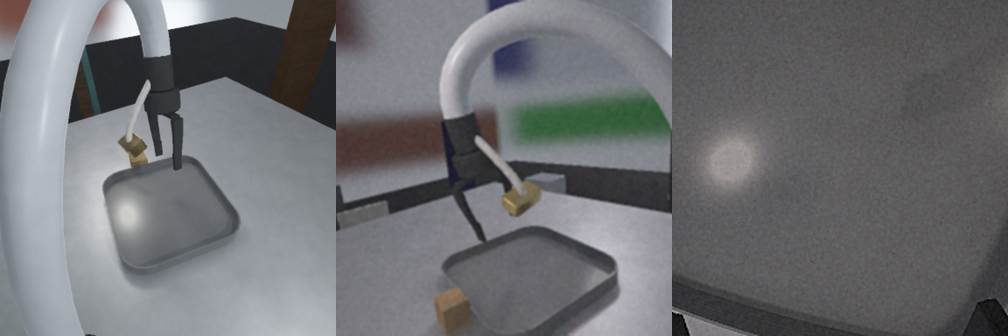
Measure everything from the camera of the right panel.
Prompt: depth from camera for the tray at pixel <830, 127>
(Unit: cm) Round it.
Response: around 18cm

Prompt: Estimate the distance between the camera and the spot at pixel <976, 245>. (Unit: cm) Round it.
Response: around 19cm

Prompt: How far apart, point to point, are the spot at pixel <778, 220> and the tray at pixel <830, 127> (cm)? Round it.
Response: around 7cm

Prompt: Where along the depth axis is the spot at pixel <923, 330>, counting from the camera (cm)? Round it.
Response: around 22cm

